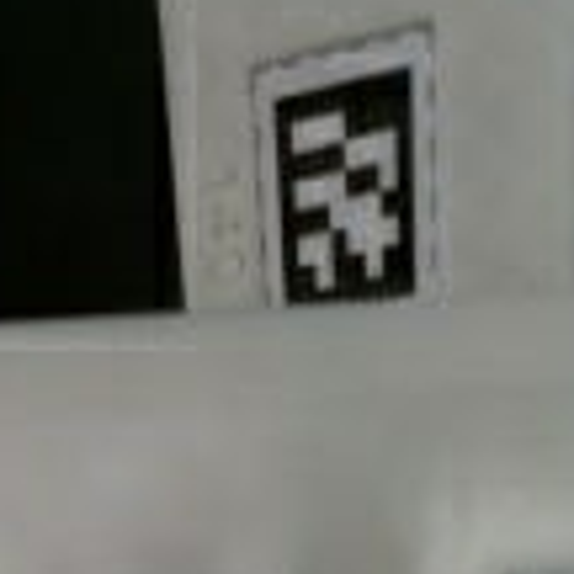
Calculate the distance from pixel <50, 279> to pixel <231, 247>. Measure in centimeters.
Close to 3.3 cm.
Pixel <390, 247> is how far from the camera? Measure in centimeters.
Its depth is about 12.6 cm.
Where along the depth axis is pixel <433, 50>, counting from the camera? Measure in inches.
4.8 in, roughly.
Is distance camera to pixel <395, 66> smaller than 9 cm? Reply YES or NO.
NO
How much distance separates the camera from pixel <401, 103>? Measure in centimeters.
I'd say 12.2 cm.
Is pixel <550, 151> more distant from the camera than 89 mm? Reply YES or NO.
YES
